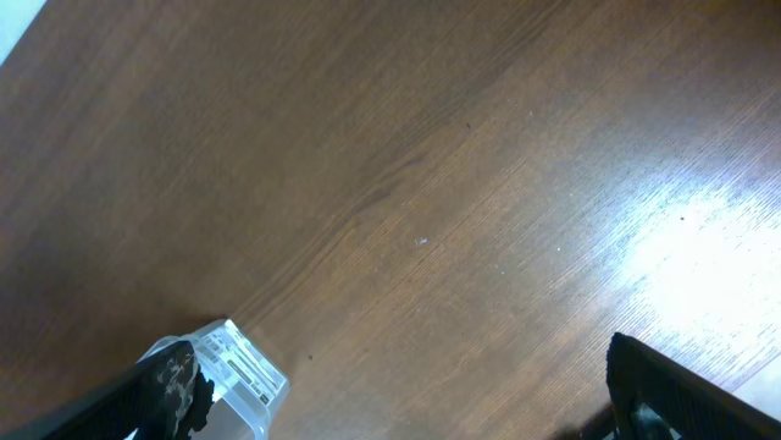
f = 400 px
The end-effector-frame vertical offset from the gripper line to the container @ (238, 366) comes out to 21.8cm down.
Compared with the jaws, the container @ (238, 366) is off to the left.
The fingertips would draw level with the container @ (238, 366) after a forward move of 21.7cm.
